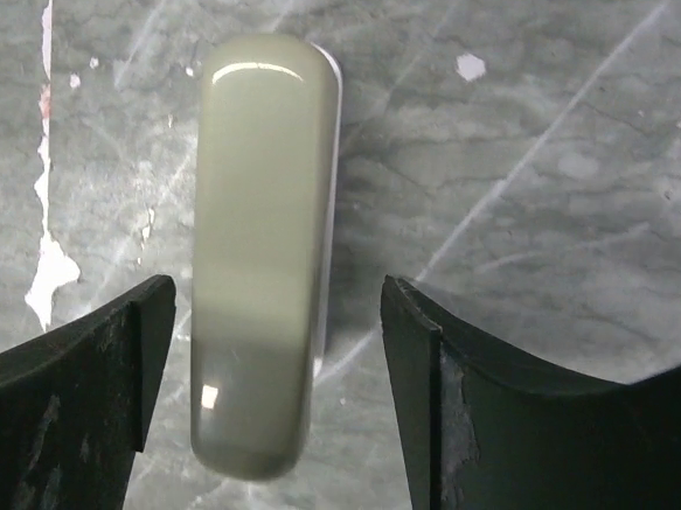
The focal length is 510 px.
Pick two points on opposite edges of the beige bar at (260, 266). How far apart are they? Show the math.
Real span ≈ 10.3 cm
Edges: (247, 479), (275, 35)
Span in pixels = sqrt((275 - 247)^2 + (479 - 35)^2) = 445 px
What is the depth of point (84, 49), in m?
0.14
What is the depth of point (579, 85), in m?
0.13
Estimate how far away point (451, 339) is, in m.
0.09
